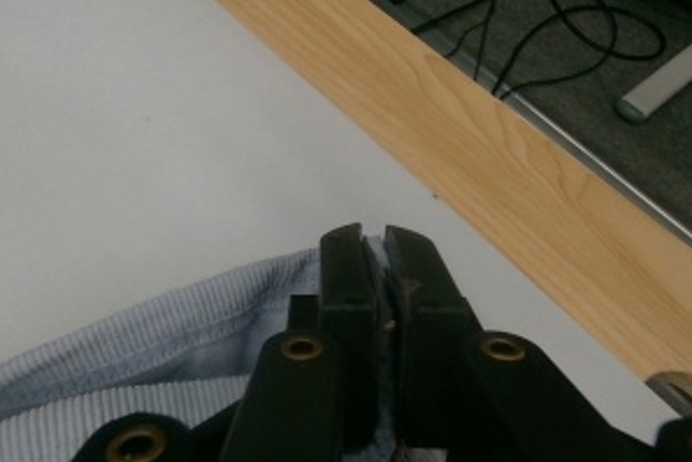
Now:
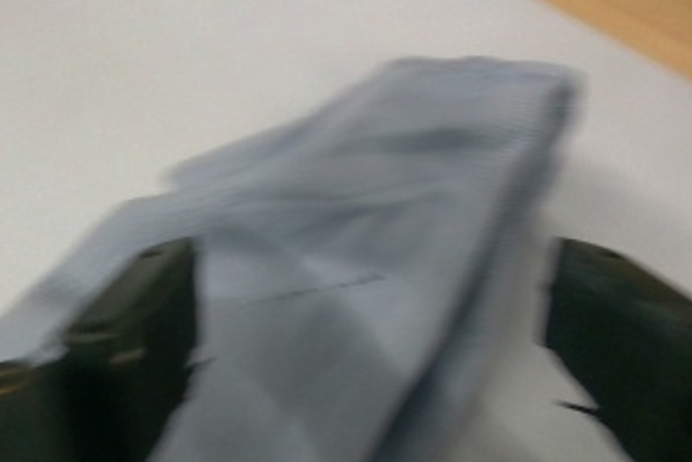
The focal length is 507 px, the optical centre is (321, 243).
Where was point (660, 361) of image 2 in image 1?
on the gripper
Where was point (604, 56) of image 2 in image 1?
[550, 322]
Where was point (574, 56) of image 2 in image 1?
[525, 319]
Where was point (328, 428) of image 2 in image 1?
out of view
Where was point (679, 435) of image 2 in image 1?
on the gripper
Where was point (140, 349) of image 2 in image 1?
on the gripper
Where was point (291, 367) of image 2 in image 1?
out of view
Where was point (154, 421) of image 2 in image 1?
on the gripper
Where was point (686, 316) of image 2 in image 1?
on the gripper
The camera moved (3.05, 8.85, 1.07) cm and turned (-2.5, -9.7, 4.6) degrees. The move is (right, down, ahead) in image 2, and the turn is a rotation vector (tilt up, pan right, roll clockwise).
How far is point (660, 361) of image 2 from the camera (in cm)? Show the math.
Match in image 1: it moves with the camera, so can't triangulate
Depth ≈ 6.7 cm
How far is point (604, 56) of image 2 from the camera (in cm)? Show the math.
Match in image 1: (550, 322)
Lens distortion: small
With the camera's turn undone = (550, 322) rotated by (2.5, 9.7, -4.6) degrees = (667, 282)
Parallax in y = 282 - 56 = 226 px
Pixels from centre = 282 - 243 = 39 px
Depth = (focal length × move down - pixels from centre × move ahead) / parallax = (507 × 8.85 - 39 × 1.07) / 226 = (4486.95 - 41.73) / 226 = 4445.22 / 226 = 19.7 cm
